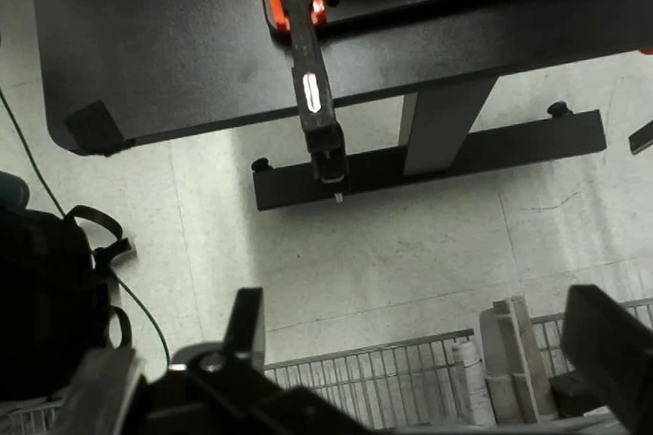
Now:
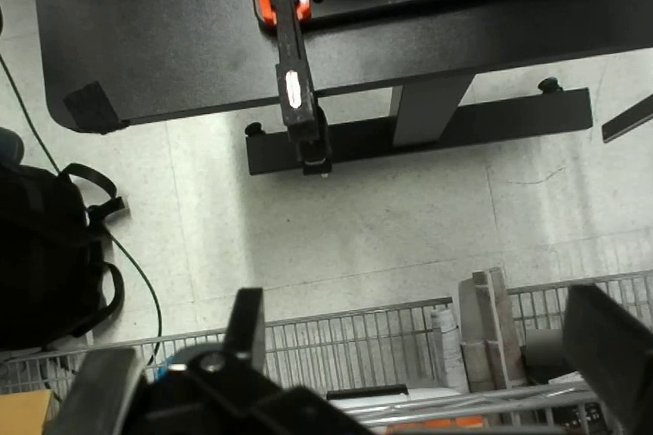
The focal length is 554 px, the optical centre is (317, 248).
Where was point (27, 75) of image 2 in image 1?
[32, 120]
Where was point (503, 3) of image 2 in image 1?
out of view
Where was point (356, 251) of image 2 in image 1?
[370, 286]
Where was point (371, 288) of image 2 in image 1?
[386, 323]
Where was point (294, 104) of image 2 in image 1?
[313, 108]
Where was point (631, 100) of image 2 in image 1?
[642, 121]
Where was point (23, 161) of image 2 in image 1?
[28, 206]
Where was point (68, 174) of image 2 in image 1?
[73, 216]
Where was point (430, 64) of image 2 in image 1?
[455, 66]
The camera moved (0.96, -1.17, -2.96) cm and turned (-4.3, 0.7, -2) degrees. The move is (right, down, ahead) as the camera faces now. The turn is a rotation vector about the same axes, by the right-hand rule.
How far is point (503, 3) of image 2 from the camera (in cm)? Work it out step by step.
Match in image 1: out of view, so can't triangulate
Depth ≈ 32.3 cm
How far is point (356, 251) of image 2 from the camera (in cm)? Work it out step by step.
Match in image 1: (370, 286)
Lens distortion: small
Corrected for the turn = (370, 286) rotated by (4.3, -0.7, 2) degrees = (362, 246)
Shift in x = 362 − 356 = 6 px, too small to triangulate
Depth ≈ 109.7 cm
